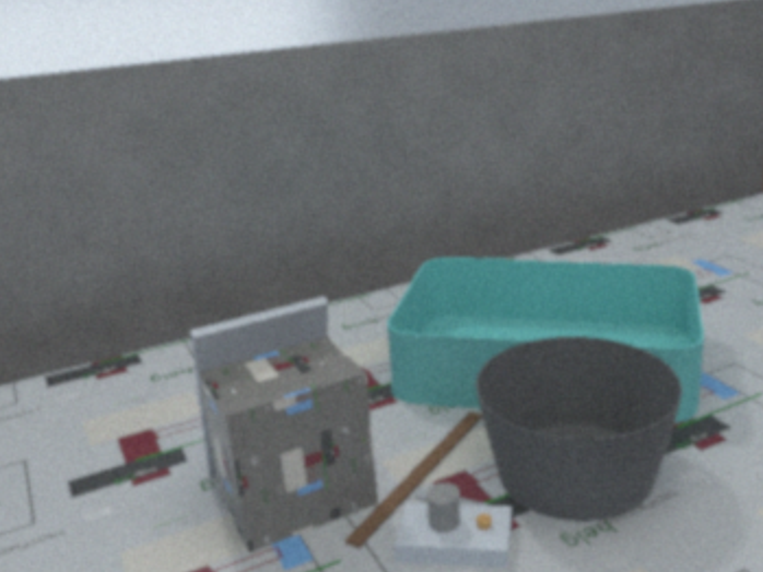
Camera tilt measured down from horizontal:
23 degrees
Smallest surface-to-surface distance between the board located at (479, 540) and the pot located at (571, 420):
1.8 centimeters
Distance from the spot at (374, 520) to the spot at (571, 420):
21.3 centimeters
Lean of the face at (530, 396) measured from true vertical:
11 degrees
